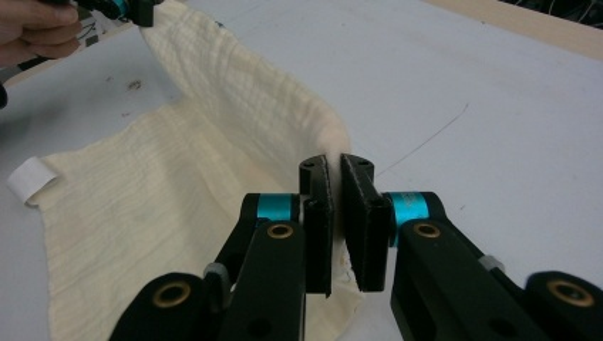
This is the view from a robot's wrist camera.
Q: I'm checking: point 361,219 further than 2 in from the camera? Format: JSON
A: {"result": true}
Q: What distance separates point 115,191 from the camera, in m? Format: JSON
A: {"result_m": 0.271}
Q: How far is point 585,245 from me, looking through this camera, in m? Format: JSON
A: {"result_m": 0.173}
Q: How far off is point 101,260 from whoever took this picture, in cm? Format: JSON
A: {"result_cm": 22.9}
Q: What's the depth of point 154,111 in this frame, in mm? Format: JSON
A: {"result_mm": 334}
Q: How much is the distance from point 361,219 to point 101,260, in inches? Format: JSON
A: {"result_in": 9.0}
